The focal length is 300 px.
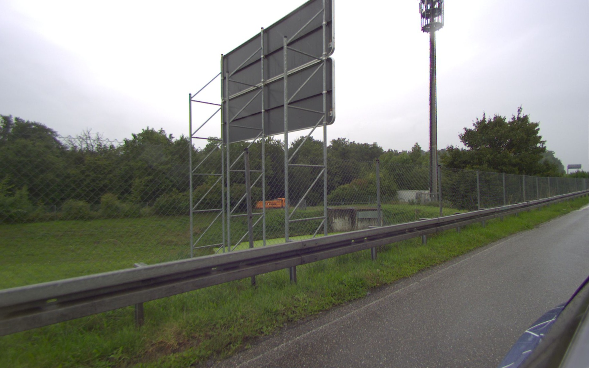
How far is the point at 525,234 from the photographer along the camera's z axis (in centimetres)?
843

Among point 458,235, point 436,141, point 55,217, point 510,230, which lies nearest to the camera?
point 458,235

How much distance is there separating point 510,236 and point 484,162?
59.1 ft

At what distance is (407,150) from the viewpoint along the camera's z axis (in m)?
78.3

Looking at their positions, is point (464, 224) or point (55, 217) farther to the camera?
point (55, 217)

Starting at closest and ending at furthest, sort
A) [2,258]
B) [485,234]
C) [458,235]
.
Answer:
1. [458,235]
2. [485,234]
3. [2,258]

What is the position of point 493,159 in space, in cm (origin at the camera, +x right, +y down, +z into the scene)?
(1509, -154, 2260)

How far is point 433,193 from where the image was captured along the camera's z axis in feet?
213

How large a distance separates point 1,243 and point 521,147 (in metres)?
44.7

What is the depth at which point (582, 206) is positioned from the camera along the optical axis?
16.3 meters

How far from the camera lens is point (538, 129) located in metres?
22.6

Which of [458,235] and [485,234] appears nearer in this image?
[458,235]

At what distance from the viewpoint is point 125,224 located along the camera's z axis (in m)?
35.7

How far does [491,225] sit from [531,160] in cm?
1654

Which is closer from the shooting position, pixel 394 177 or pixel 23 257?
pixel 23 257

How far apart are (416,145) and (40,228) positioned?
2975 inches

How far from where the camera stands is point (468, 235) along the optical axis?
7704 mm

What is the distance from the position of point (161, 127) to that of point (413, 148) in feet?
203

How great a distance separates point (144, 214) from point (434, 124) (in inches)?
2284

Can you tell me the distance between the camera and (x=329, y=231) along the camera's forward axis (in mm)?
46822

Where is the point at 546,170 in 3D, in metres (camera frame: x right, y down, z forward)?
(18.62, -0.66, 22.19)

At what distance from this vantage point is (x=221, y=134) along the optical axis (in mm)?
9076

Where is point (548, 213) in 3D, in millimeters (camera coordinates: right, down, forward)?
(11017, 1359, 13031)
